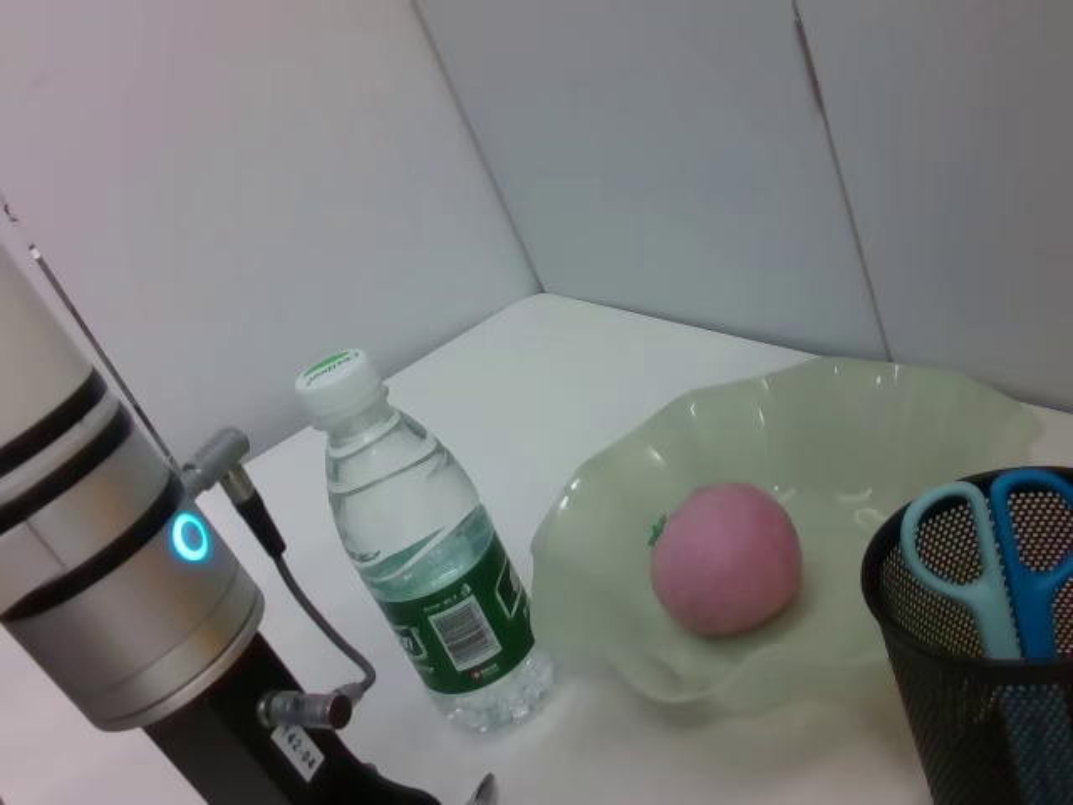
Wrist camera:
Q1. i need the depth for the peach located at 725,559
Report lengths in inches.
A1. About 16.5 inches.

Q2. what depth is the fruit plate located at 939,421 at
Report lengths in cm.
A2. About 46.1 centimetres.

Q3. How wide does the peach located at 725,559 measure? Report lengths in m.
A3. About 0.066 metres.

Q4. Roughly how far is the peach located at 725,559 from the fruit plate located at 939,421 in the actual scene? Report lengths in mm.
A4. About 125 millimetres.

